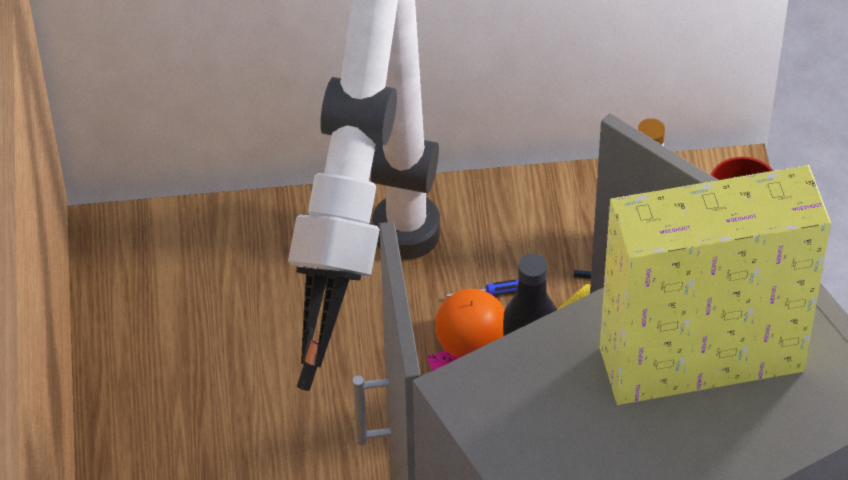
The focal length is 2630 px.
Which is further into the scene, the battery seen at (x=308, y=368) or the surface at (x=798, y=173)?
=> the battery seen at (x=308, y=368)
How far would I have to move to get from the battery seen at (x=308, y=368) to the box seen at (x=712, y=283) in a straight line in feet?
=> 2.0 feet
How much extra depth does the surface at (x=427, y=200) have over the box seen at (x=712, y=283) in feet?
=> 2.9 feet
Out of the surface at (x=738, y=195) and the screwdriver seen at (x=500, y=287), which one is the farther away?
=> the screwdriver seen at (x=500, y=287)
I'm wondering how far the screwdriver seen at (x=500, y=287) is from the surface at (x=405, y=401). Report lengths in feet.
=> 2.2 feet
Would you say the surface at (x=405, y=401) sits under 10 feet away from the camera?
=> yes
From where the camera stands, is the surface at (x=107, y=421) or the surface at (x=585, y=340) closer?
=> the surface at (x=585, y=340)
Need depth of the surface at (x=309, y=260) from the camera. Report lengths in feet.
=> 8.7 feet
